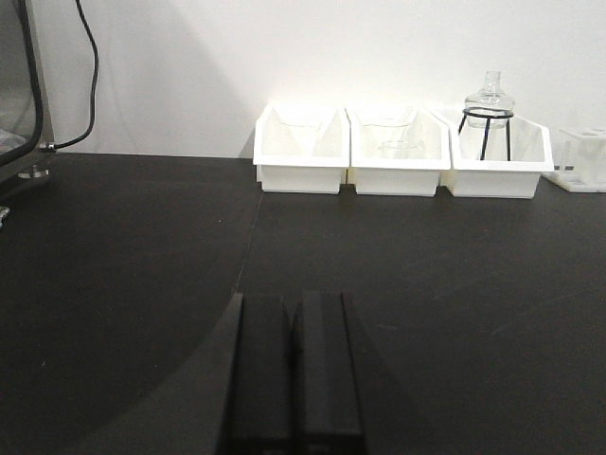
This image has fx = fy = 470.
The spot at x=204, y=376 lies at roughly 0.083 metres from the camera.
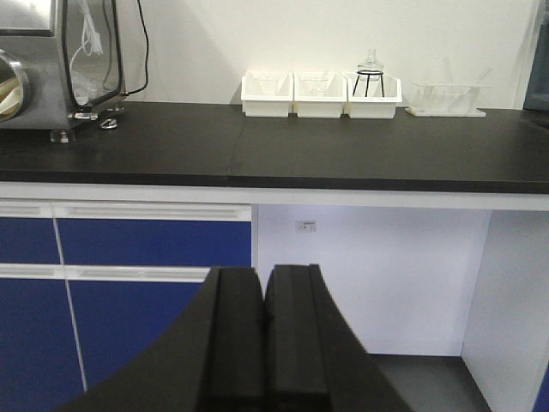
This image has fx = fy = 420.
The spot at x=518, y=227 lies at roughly 1.058 metres from the camera.
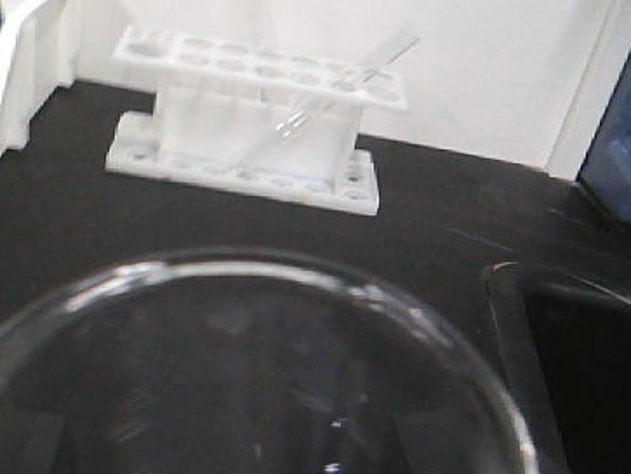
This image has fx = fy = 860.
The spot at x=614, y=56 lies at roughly 0.772 metres from the camera.
